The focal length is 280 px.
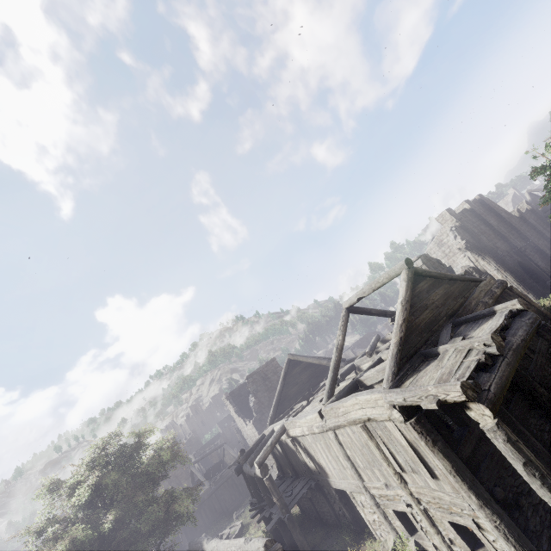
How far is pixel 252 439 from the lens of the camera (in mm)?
29359

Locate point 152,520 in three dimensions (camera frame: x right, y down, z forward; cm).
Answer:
(-694, 1386, 1559)

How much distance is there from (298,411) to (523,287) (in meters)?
22.4

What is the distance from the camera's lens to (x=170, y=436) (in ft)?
69.3

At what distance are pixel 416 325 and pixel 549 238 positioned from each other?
3668 cm

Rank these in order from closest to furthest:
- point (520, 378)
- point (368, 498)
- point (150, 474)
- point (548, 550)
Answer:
point (548, 550), point (520, 378), point (368, 498), point (150, 474)

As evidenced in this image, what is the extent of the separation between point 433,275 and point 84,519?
22.3m

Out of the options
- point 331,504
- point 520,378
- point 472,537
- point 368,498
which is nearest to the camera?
point 472,537

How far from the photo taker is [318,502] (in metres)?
15.4

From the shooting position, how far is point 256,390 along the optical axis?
29.0 metres

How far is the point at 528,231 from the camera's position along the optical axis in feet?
108

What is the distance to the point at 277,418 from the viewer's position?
1984 cm

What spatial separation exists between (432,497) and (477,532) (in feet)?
3.62

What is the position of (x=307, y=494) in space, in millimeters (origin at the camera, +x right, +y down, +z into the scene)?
(1634, 11091, 13945)

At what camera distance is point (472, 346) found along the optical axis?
7754 millimetres

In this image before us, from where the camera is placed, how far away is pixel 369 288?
12969 mm

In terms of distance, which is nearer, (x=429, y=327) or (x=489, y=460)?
(x=489, y=460)

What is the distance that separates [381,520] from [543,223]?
43.4 meters

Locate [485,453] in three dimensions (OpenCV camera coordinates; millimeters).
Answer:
(5865, 4953, 7676)

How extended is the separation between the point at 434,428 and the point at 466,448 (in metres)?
1.01

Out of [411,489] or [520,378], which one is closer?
[411,489]

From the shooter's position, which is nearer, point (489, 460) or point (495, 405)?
point (495, 405)

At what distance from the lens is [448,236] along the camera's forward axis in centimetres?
2836
